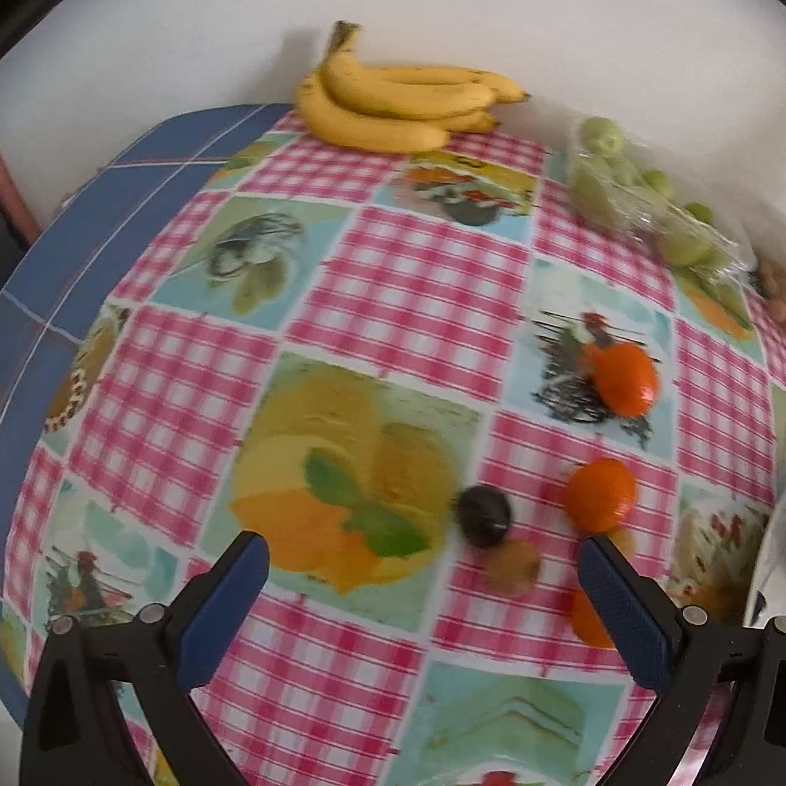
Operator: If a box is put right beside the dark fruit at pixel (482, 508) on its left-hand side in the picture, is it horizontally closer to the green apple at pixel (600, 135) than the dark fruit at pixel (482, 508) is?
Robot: no
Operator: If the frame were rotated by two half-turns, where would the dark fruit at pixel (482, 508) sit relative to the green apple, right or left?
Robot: left
